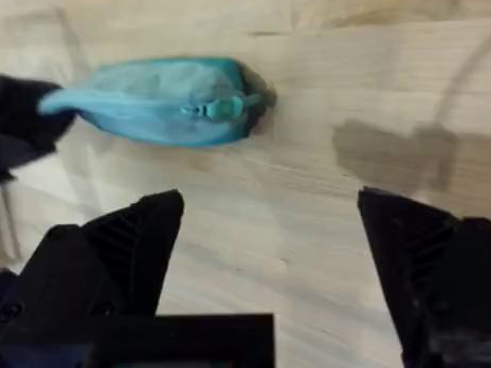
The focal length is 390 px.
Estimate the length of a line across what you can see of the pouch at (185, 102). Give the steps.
Physical size ≈ 22.9 cm
Endpoints: (40, 102), (274, 102)
Size in pixels = 274 − 40 = 234 px
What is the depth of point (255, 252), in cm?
39.6
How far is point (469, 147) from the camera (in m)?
0.26
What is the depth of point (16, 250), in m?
0.77
